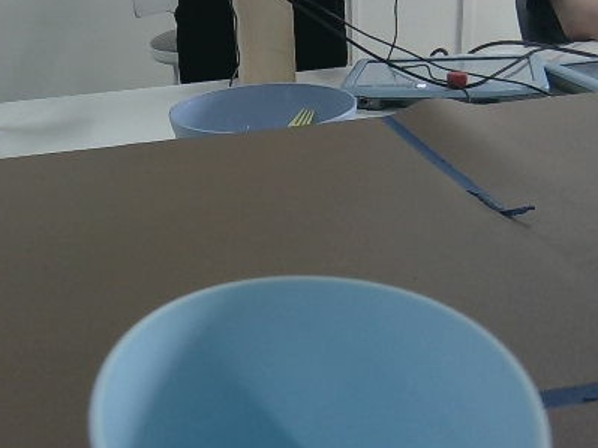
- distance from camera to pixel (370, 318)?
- 0.163 m
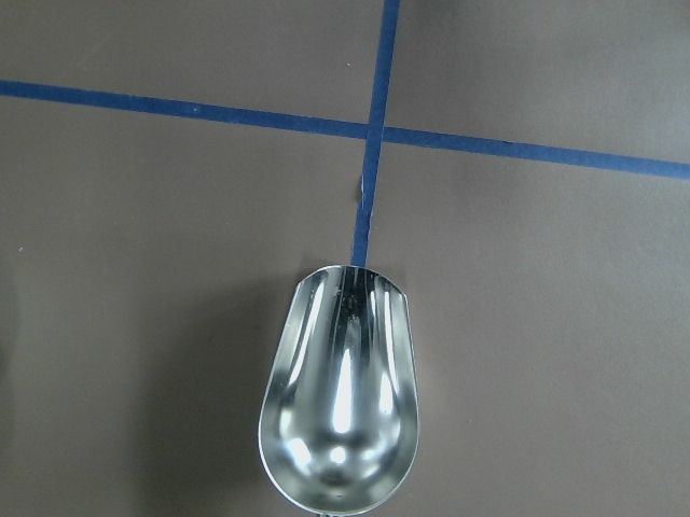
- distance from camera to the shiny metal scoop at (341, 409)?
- 0.314 m
